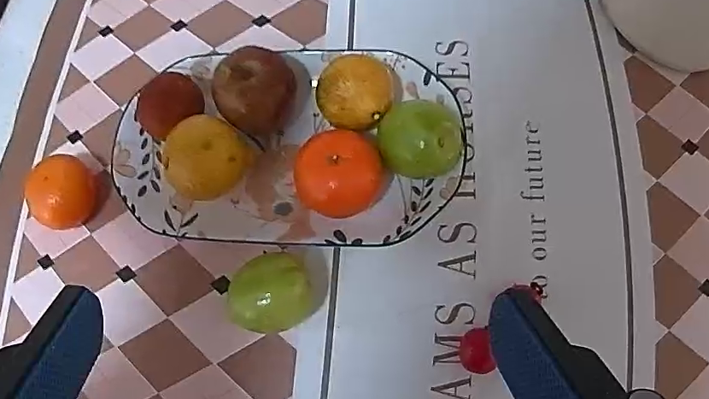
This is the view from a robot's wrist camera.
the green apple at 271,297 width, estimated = 5.7 centimetres
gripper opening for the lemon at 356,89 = 5.6 centimetres
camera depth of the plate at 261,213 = 39.6 centimetres
